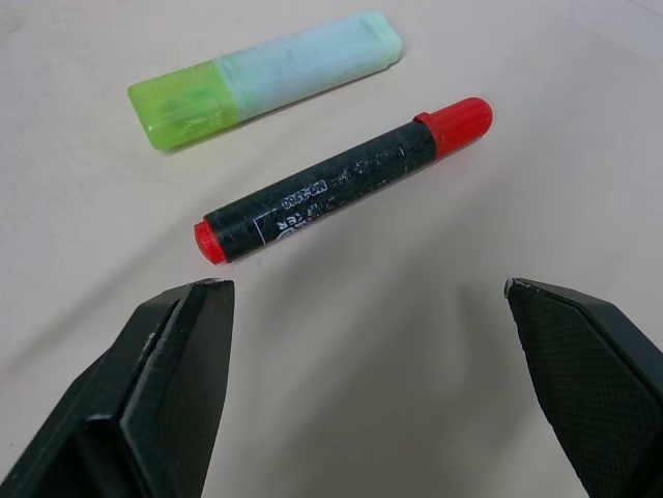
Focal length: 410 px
Operator: Say the depth of the spot at [226, 82]. I need it in cm. Say it as you would aloud.
Robot: fourteen centimetres
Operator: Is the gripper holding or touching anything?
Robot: No, the gripper's jaws are open and nothing is between them.
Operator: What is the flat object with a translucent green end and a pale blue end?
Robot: A highlighter
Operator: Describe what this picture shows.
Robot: Two pens, one chunky and pale and the other dark with red ends, lie on a whitish surface in front of a gripper's open black jaws.
